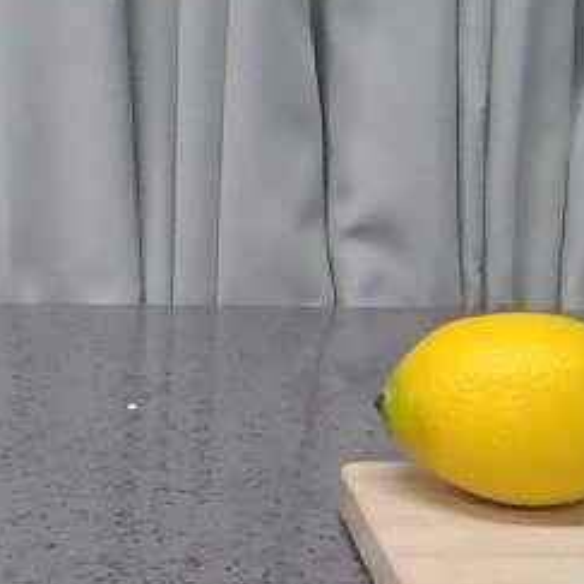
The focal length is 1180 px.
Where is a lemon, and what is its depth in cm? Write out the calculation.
Pixel: (527, 409)
Edge pixels: (521, 313), (521, 503)
Apparent span = 503 − 313 = 190 px
Physical span ≈ 6.3 cm
Depth = focal length × physical span / apparent span = 1180 × 6.3 / 190 = 39.1 cm
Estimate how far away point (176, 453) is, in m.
0.500
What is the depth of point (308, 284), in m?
0.757
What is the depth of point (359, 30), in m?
0.722
